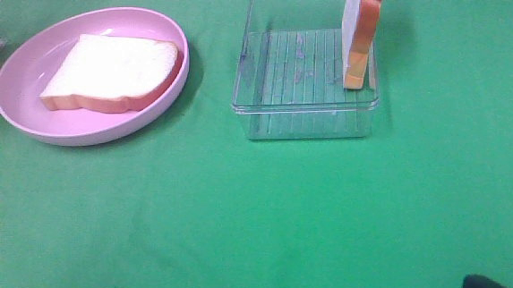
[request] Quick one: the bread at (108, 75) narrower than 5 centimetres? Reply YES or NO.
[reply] NO
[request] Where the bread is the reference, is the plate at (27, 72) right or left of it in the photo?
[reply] left
